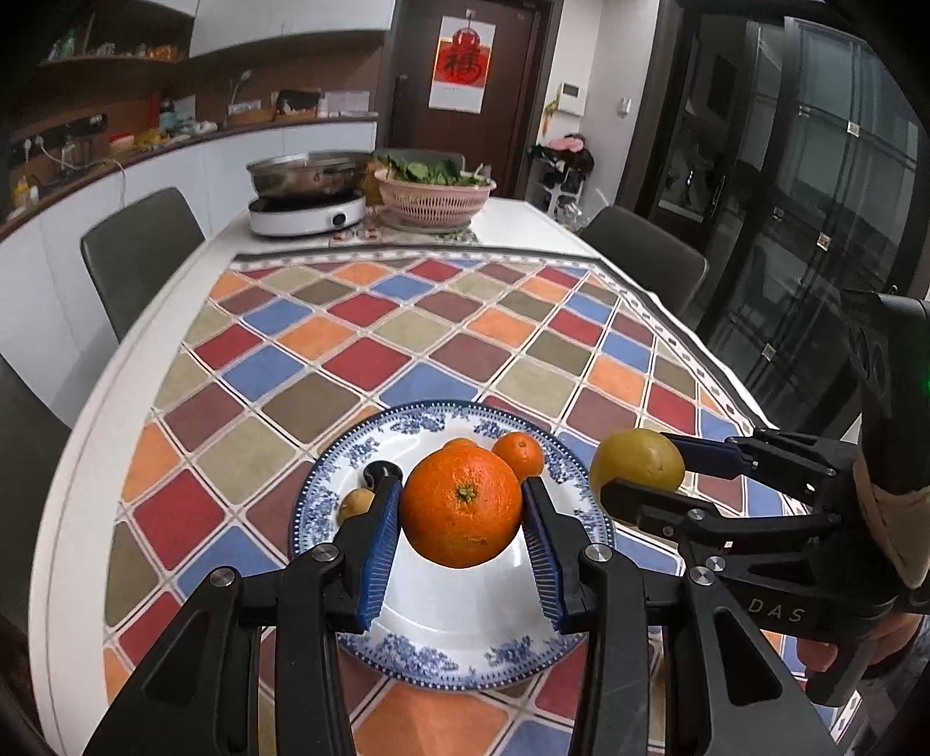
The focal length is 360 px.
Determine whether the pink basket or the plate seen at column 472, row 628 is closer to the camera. The plate.
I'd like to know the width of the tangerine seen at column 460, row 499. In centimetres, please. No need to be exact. 4 cm.
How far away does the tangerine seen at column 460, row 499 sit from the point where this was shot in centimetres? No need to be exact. 10 cm.
